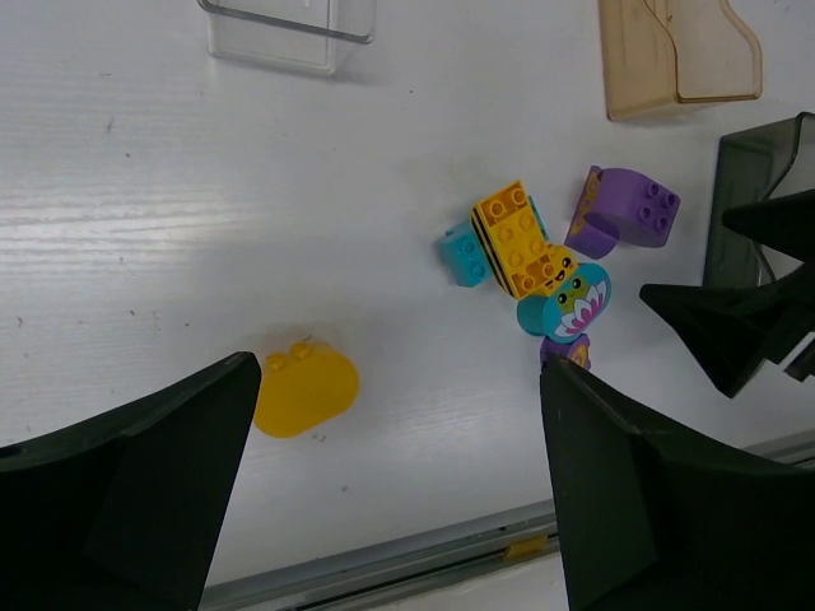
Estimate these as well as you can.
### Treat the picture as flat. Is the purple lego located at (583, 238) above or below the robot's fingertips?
above

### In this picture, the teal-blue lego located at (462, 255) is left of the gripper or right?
right

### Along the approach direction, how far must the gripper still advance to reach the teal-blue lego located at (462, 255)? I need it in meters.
about 0.133 m

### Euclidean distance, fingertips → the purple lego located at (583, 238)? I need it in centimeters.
about 26.0 cm

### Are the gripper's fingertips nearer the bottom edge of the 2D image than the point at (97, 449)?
no

